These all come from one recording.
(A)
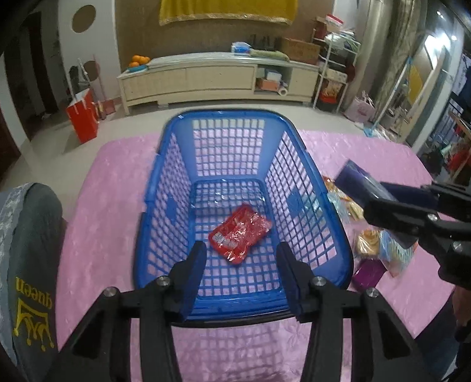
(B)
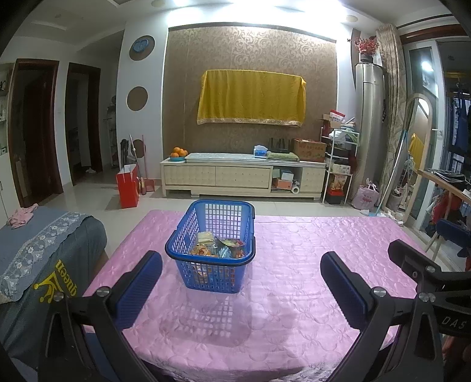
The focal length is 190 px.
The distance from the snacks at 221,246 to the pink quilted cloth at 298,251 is 254 millimeters.
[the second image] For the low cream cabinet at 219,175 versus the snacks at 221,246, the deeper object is the low cream cabinet.
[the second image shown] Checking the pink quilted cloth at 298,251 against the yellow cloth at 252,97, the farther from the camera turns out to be the yellow cloth.
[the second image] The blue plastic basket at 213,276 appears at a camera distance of 353 millimeters.
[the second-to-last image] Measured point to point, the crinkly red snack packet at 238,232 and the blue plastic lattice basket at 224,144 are 143 millimeters apart.
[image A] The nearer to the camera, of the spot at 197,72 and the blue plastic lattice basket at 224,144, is the blue plastic lattice basket at 224,144.
